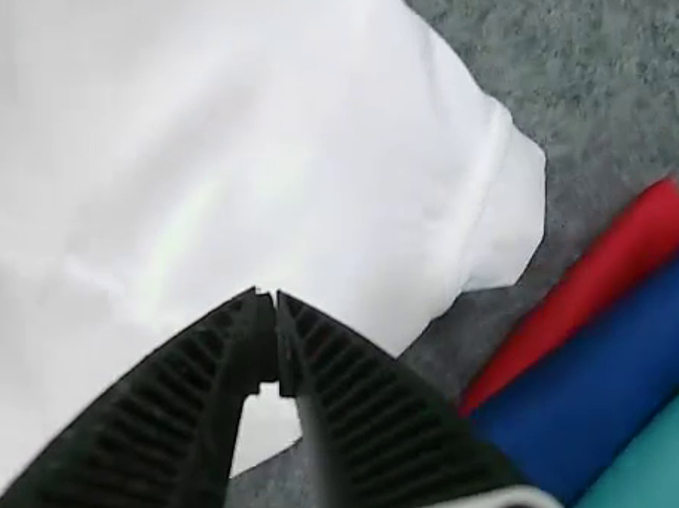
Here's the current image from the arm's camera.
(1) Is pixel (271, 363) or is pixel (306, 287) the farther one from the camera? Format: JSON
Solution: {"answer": "pixel (306, 287)"}
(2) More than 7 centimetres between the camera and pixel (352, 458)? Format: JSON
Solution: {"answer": true}
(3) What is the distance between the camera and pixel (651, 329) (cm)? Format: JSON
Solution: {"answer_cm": 21.3}
